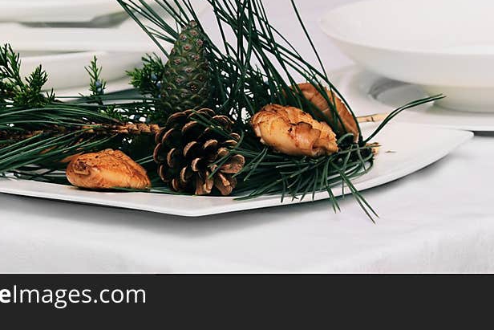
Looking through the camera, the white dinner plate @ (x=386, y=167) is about 90.9 centimeters away.
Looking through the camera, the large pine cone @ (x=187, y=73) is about 89.6 centimeters away.
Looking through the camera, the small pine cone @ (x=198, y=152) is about 87.4 centimeters away.
